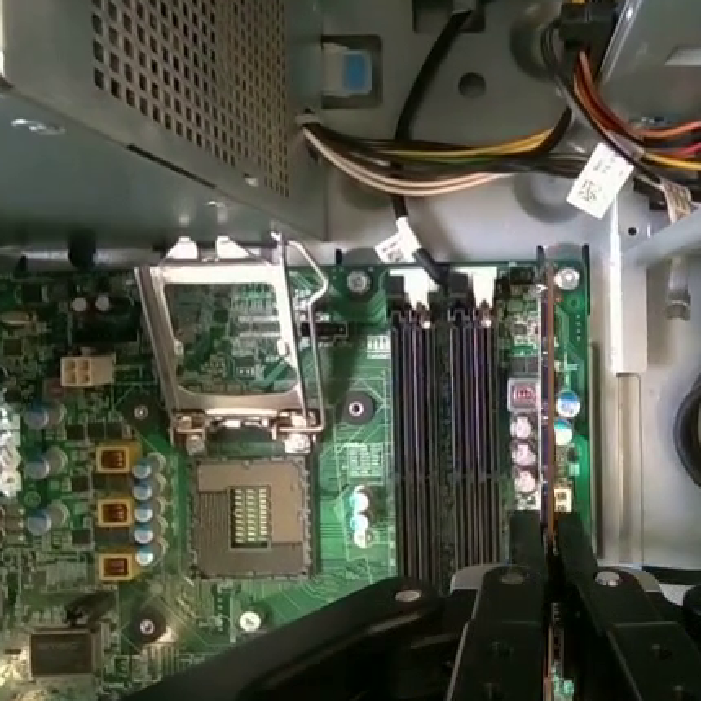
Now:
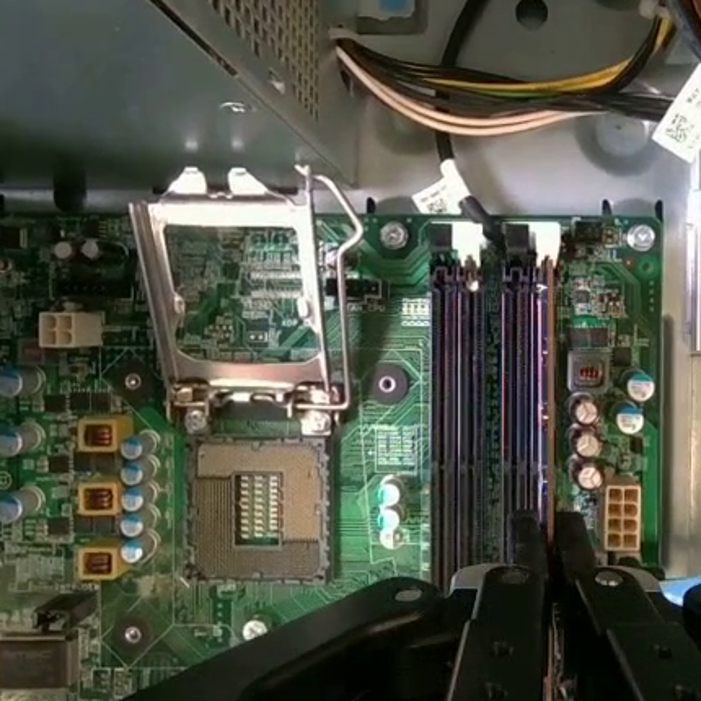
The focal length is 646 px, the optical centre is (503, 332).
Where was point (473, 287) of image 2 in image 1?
[425, 325]
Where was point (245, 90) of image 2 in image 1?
[224, 196]
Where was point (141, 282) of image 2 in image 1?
[145, 329]
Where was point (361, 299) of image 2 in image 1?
[331, 338]
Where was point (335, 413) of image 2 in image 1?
[312, 434]
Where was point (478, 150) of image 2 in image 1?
[429, 206]
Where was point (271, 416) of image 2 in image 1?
[259, 438]
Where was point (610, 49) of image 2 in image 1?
[541, 114]
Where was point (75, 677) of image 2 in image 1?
[99, 664]
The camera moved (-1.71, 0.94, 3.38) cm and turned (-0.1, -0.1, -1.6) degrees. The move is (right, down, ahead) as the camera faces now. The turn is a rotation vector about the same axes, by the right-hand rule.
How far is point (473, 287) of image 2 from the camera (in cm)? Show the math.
Match in image 1: (425, 325)
Lens distortion: small
Corrected for the turn = (425, 325) rotated by (0.1, 0.1, 1.6) degrees = (426, 322)
Parallax in x = 426 - 473 = -47 px
Pixels from centre = 426 - 503 = -77 px
Depth = (focal length * move right - pixels from centre * move ahead) / parallax = (646 * (-1.71) - (-77) * 3.38) / (-47) = (-1104.66 - (-260.26)) / (-47) = -844.4 / (-47) = 18.0 cm
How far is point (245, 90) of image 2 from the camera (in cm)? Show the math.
Match in image 1: (224, 196)
Lens distortion: small
Corrected for the turn = (224, 196) rotated by (0.1, 0.1, 1.6) degrees = (229, 187)
Parallax in y = 187 - 90 = 97 px
Pixels from centre = 187 - 332 = -145 px
Depth = (focal length * move down - pixels from centre * move ahead) / parallax = (646 * 0.94 - (-145) * 3.38) / 97 = (607.24 - (-490.1)) / 97 = 1097.34 / 97 = 11.3 cm
